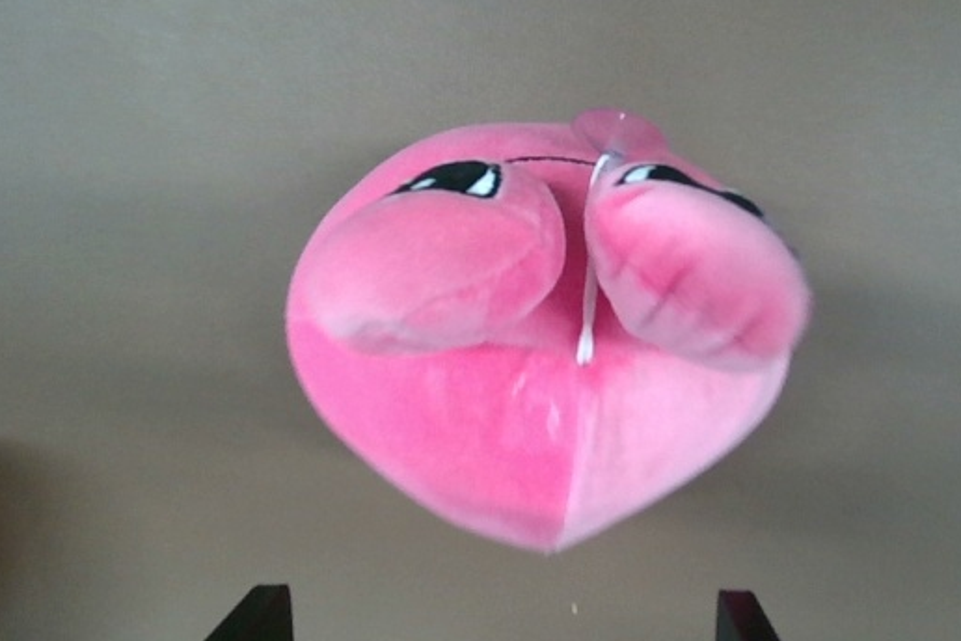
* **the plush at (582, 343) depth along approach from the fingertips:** 3.4 centimeters.
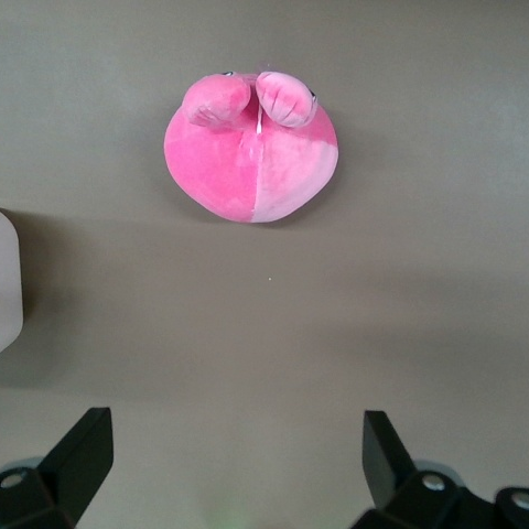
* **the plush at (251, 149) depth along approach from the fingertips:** 24.6 centimeters.
